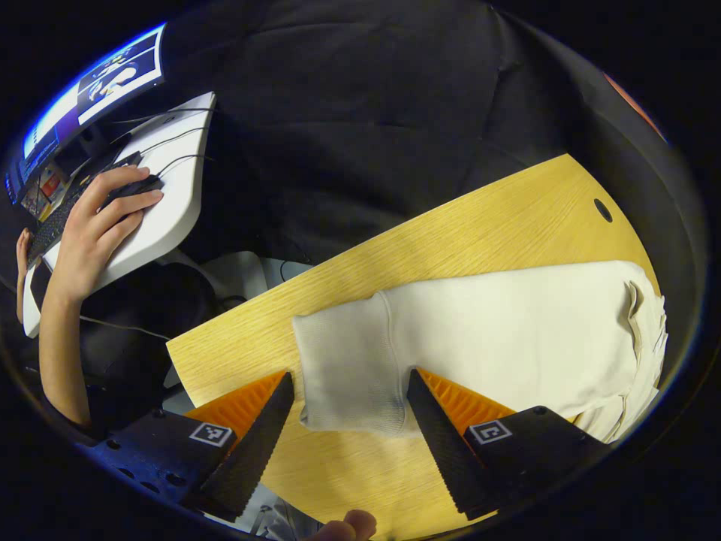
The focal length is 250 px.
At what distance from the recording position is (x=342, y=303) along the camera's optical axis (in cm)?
15.8

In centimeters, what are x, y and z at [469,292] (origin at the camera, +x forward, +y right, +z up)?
(16.5, 8.1, -1.8)

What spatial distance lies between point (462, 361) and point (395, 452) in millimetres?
89

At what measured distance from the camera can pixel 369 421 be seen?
12.4 centimetres

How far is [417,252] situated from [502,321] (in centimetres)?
9.2

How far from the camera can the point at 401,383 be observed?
0.450ft

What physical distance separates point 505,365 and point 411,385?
7.8 cm

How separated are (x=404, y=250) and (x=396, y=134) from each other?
57.4 cm

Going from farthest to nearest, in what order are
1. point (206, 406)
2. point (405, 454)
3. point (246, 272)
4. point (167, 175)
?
1. point (246, 272)
2. point (167, 175)
3. point (405, 454)
4. point (206, 406)

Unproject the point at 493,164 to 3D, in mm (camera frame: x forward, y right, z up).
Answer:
(614, 427, 384)

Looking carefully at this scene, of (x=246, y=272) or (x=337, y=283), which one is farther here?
(x=246, y=272)

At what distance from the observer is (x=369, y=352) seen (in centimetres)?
14.4

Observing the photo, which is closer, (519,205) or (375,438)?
(375,438)

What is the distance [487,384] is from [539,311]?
8.5cm

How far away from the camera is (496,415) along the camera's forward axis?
0.254 ft

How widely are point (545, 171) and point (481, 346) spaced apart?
1.124 feet

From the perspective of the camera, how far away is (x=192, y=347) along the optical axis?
136 millimetres

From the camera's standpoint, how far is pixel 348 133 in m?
0.573

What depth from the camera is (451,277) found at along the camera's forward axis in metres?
0.171

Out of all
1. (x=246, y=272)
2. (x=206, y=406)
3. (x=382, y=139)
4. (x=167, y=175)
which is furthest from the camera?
(x=246, y=272)

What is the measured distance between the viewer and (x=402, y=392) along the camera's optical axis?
0.135 meters

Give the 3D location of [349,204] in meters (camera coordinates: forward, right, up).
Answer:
(0.869, -0.040, 0.283)

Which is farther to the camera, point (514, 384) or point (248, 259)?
point (248, 259)
